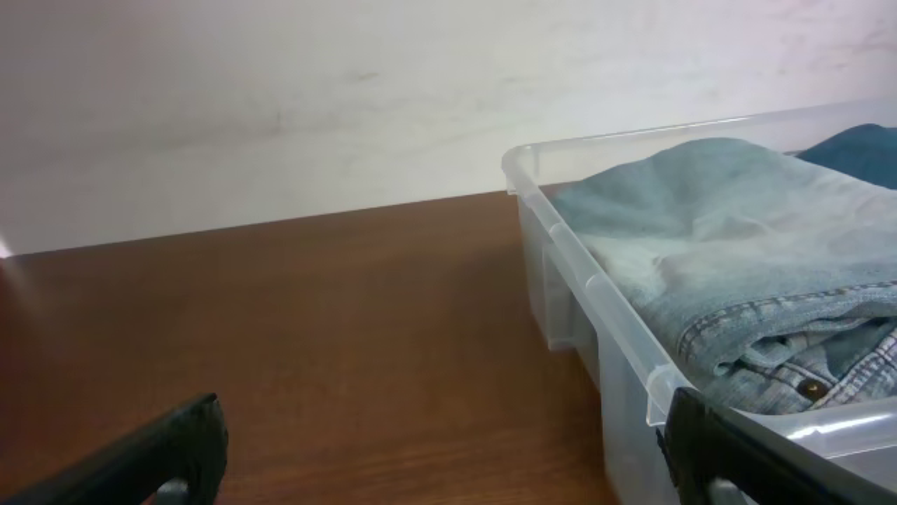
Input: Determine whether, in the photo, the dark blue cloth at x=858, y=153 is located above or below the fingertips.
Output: In the photo, the dark blue cloth at x=858, y=153 is above the fingertips.
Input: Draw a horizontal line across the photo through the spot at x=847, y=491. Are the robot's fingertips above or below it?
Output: In the photo, the robot's fingertips are above the spot at x=847, y=491.
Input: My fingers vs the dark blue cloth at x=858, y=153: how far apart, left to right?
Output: Best guess: 31.0 cm right.
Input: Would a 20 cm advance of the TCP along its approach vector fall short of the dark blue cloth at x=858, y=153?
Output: yep
